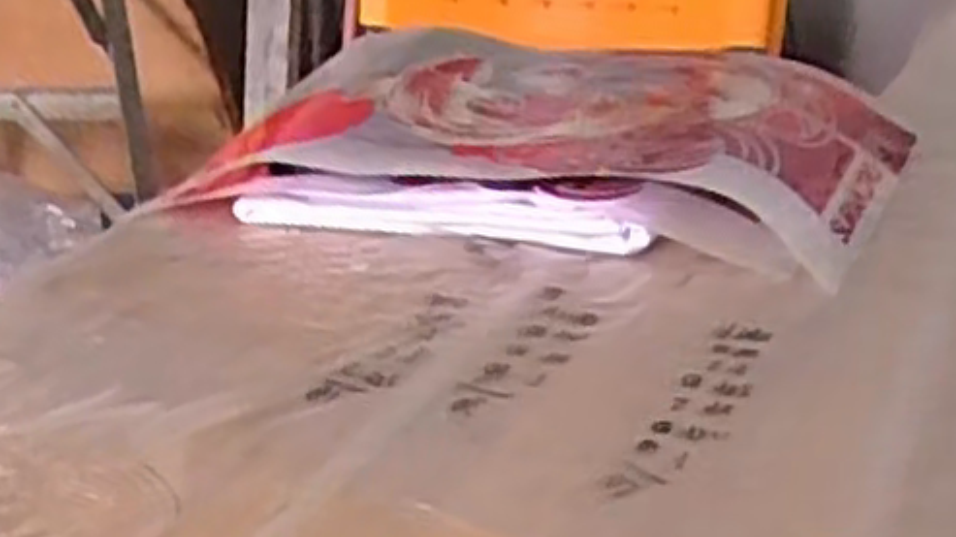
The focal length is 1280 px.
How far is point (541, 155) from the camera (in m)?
0.749
